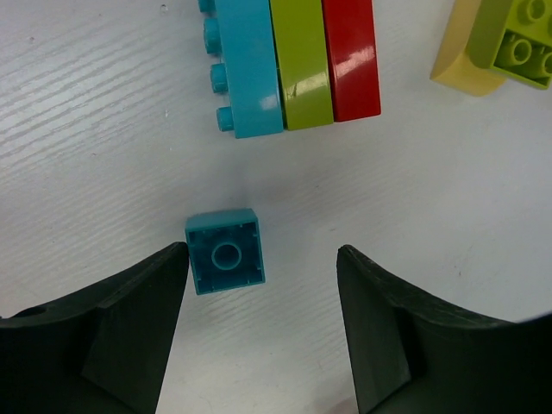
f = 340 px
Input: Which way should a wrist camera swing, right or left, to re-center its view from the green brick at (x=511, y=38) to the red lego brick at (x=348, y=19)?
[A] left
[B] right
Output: A
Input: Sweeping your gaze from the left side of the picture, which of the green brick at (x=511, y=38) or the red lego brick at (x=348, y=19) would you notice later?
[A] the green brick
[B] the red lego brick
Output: A
